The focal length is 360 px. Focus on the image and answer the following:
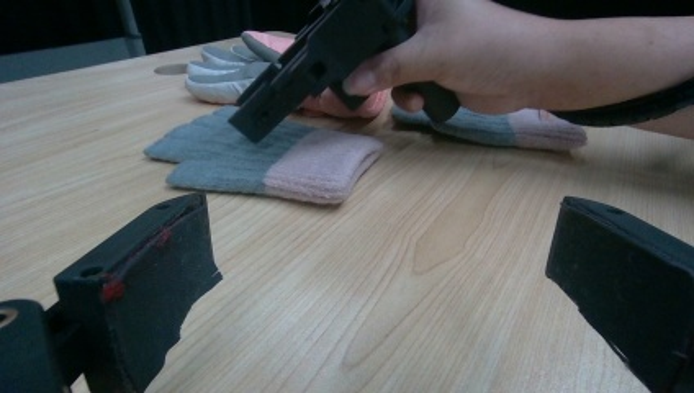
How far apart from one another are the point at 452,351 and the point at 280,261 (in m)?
0.089

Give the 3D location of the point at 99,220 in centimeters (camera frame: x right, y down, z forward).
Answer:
(-14.0, 1.3, 19.9)

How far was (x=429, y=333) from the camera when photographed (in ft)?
0.484

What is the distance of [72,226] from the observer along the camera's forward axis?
0.193 m

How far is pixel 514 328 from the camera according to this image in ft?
0.493

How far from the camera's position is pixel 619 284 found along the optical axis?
75 millimetres

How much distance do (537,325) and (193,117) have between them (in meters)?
0.304

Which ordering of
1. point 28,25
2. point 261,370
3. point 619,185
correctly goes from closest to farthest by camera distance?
point 261,370
point 619,185
point 28,25

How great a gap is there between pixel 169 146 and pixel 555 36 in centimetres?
26.3

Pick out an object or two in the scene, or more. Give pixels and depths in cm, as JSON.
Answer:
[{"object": "matching knit glove", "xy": [500, 126], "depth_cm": 28.7}, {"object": "pink cuff", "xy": [316, 167], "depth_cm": 22.4}]

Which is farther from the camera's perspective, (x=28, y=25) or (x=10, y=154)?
(x=28, y=25)

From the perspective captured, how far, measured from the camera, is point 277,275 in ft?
0.558

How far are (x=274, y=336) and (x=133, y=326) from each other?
0.088 m

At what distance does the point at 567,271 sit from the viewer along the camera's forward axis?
0.297 ft

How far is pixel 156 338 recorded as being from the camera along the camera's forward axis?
6.9 centimetres

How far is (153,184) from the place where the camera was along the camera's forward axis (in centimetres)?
23.0

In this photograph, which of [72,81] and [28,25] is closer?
[72,81]

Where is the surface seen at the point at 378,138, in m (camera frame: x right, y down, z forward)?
(0.026, -0.048, 0.293)
